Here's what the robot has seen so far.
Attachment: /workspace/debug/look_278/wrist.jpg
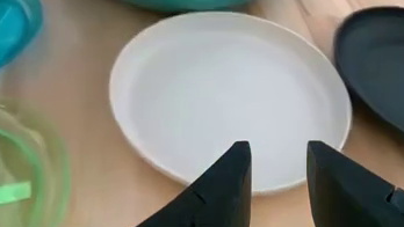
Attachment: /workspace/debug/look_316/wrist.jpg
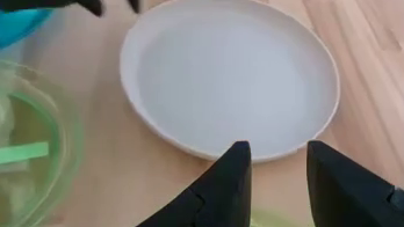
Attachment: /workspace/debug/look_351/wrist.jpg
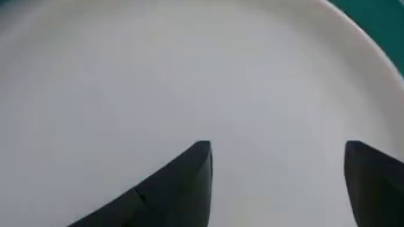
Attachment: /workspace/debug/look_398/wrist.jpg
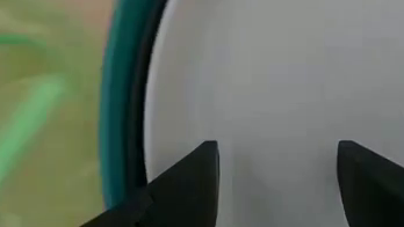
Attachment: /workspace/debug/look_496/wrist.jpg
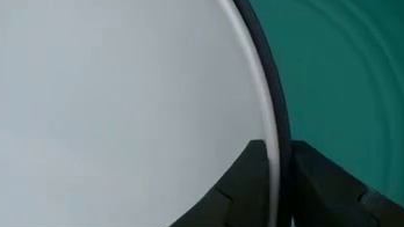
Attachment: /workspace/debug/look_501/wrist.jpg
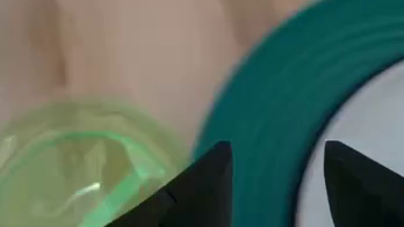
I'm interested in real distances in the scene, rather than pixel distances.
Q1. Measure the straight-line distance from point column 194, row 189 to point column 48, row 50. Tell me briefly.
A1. Roughly 222 millimetres in a straight line.

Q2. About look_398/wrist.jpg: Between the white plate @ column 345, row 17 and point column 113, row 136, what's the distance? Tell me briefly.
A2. Looks like 85 millimetres.

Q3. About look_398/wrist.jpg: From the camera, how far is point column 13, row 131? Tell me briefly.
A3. Estimated at 171 millimetres.

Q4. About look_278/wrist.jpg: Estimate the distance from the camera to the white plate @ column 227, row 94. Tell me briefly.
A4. Around 313 millimetres.

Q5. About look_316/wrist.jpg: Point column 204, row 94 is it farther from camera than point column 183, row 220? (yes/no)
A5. yes

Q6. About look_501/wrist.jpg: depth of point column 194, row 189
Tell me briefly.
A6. Roughly 76 millimetres from the viewpoint.

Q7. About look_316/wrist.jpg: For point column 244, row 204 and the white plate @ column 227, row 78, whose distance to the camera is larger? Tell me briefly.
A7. The white plate @ column 227, row 78, it's more distant.

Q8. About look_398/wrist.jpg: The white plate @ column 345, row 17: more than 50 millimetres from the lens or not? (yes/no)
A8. yes

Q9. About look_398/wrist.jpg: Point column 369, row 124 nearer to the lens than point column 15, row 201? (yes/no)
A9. yes

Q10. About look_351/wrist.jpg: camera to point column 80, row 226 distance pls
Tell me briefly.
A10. Close to 64 millimetres.

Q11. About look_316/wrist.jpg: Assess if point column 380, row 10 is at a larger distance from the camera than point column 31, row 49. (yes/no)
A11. yes

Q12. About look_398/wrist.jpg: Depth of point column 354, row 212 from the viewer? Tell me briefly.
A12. Point column 354, row 212 sits about 92 millimetres away.

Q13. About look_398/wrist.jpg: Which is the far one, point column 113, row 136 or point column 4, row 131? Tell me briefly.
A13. Farther: point column 4, row 131

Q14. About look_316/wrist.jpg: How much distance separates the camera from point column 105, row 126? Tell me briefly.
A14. Maybe 292 millimetres.

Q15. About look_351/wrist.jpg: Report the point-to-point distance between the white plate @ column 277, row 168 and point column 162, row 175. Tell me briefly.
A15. The distance is about 91 millimetres.

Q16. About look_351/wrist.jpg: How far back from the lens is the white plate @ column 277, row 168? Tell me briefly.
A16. Roughly 164 millimetres from the viewpoint.

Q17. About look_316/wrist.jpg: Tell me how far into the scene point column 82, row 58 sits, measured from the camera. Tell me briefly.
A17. Around 329 millimetres.

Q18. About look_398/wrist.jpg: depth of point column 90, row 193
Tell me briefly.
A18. The depth is 157 millimetres.

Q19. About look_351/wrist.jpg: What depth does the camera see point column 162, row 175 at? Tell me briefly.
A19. That's 83 millimetres.

